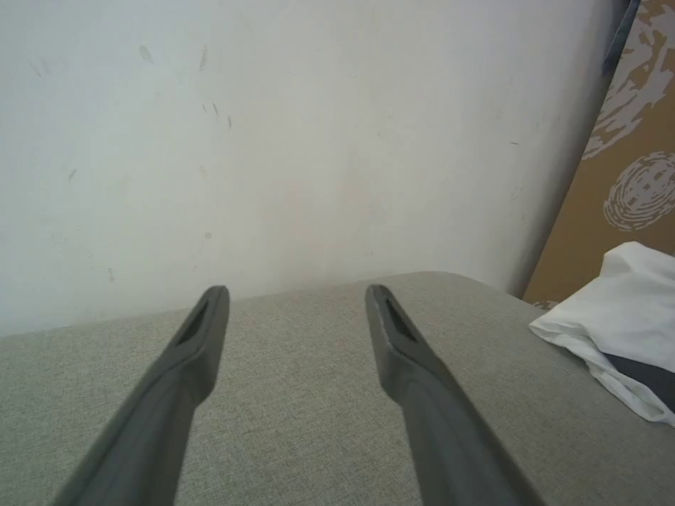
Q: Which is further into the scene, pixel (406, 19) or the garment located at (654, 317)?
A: pixel (406, 19)
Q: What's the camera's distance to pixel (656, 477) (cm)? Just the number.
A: 26
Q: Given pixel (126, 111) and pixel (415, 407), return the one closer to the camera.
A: pixel (415, 407)
